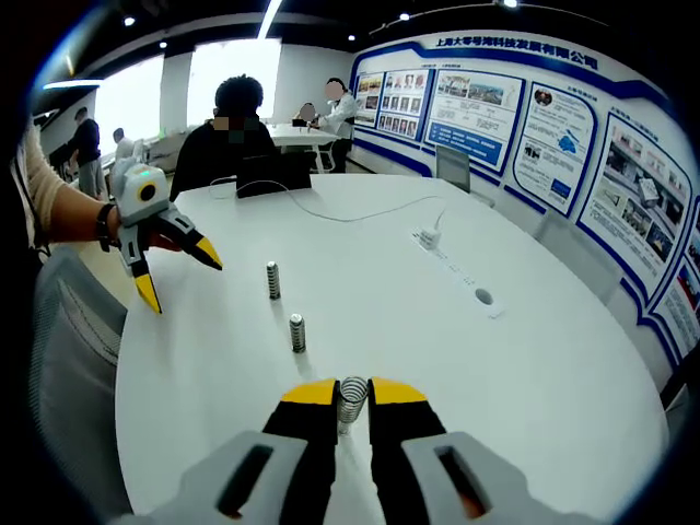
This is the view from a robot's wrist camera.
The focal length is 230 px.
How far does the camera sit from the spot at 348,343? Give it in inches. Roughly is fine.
11 inches, roughly.
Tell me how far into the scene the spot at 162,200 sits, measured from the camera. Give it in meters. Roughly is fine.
It's 0.21 meters away.
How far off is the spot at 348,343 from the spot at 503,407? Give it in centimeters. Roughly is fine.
The distance is about 22 centimeters.
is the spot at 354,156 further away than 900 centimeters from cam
no
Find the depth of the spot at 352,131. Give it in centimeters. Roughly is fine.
About 220 centimeters from the camera.
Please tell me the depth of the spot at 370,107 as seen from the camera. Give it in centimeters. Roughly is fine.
About 317 centimeters from the camera.
